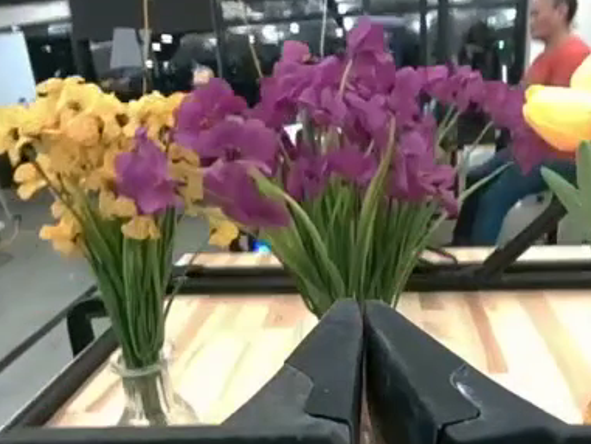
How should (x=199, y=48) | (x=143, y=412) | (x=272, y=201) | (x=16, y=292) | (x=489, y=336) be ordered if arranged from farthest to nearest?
(x=199, y=48), (x=16, y=292), (x=489, y=336), (x=143, y=412), (x=272, y=201)

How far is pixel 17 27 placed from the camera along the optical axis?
4.742 meters

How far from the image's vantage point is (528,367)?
0.553 meters

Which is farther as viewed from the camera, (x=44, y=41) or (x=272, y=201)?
(x=44, y=41)

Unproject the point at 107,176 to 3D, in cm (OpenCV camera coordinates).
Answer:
(-11.7, -2.9, 32.0)

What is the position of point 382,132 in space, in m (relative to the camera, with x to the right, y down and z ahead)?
(0.044, -0.045, 0.254)

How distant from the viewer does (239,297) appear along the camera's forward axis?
31.54 inches

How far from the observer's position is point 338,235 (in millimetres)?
281

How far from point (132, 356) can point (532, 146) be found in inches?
12.49

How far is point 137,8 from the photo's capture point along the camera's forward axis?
4.624 metres

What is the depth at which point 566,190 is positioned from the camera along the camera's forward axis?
33.5 centimetres

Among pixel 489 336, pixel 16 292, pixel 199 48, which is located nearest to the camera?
pixel 489 336

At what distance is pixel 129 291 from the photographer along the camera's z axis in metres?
0.358

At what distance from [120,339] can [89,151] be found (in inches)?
5.60

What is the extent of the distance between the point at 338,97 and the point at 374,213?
6.5 cm

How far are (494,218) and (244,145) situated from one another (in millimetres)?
2347

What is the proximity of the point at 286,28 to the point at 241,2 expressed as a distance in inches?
18.24

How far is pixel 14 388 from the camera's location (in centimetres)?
212.6

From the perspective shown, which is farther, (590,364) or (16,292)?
(16,292)

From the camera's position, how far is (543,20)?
2.298 meters

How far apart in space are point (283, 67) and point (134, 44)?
472.0 centimetres

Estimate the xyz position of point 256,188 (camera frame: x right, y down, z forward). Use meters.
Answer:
(-0.018, -0.016, 0.241)

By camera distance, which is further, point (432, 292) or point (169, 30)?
point (169, 30)
